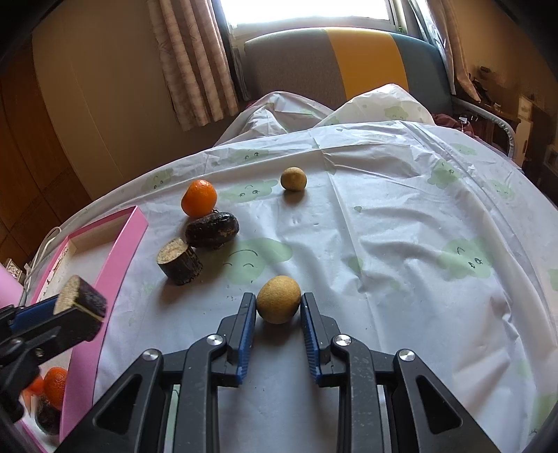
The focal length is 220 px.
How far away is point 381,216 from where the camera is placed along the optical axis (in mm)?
164

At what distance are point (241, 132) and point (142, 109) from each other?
0.85 meters

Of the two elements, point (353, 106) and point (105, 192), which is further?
point (105, 192)

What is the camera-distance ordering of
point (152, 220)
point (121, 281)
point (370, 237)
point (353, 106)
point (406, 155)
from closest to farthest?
point (370, 237) → point (121, 281) → point (406, 155) → point (152, 220) → point (353, 106)

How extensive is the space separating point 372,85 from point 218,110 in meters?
0.73

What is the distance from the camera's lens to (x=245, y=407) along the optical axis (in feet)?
0.28

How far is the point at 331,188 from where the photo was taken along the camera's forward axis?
8.12 inches

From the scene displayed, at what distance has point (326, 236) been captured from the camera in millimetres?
163

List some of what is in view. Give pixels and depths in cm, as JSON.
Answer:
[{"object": "small tan round fruit", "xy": [278, 304], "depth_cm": 11.0}, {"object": "dark wrinkled fruit", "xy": [212, 229], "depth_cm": 15.5}]

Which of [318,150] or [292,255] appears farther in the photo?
[318,150]

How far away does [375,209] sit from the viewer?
0.565 feet

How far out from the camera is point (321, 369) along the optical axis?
0.218 ft

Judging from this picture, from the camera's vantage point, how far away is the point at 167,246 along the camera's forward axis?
0.16 metres

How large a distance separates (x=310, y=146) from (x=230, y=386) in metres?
0.28

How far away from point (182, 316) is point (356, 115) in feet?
1.79

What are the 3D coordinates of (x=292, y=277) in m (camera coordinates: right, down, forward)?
(0.011, 0.022, 0.143)

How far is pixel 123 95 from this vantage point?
78.3 cm

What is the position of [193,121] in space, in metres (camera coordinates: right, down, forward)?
(-0.411, -0.601, 0.873)
